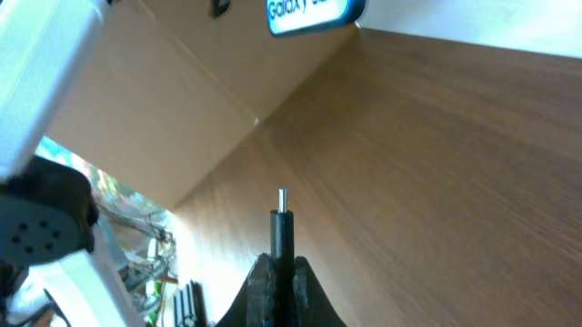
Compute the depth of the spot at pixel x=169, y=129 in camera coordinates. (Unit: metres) That's 0.828 metres.
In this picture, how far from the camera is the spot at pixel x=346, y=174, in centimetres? 56.2 centimetres.
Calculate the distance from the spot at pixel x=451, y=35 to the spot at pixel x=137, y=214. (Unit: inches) Somewhere around 94.5 inches.
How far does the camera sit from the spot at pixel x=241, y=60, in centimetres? Around 82.4 centimetres.
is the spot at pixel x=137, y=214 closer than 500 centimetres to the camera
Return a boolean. true
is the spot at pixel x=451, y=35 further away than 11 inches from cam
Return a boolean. true
